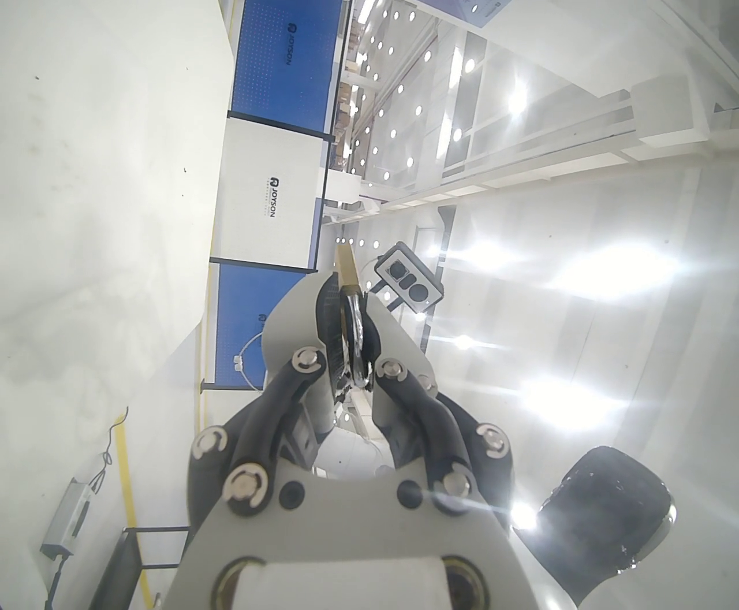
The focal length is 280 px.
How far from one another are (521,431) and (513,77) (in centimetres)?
535.8

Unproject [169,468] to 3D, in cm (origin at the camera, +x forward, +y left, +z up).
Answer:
(244.5, 175.3, -150.5)

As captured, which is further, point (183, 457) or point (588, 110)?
point (588, 110)

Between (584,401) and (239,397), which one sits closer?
(239,397)

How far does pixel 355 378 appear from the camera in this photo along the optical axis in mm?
115

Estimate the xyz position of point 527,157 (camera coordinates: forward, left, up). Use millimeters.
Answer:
(4092, -2578, 2255)

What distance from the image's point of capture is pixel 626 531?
382 mm

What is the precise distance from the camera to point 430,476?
0.199 ft

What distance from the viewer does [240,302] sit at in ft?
10.546

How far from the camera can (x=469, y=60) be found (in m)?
4.341

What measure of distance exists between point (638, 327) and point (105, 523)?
6.364 m

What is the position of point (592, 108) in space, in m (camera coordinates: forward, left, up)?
(3.456, -3.165, 2.659)

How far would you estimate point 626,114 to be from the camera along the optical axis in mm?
3407

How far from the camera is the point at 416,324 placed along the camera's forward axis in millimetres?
5723

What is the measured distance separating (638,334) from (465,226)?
3250 mm

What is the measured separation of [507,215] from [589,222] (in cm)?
114.2

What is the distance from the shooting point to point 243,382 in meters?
3.510

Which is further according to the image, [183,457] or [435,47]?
[435,47]

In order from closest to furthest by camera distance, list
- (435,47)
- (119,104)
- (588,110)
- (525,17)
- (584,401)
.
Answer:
(119,104) → (525,17) → (588,110) → (584,401) → (435,47)

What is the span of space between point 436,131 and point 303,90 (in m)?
3.220

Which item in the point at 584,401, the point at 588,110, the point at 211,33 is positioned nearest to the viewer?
the point at 211,33

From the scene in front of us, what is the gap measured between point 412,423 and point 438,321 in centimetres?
552.9

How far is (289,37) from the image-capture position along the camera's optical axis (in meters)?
2.456
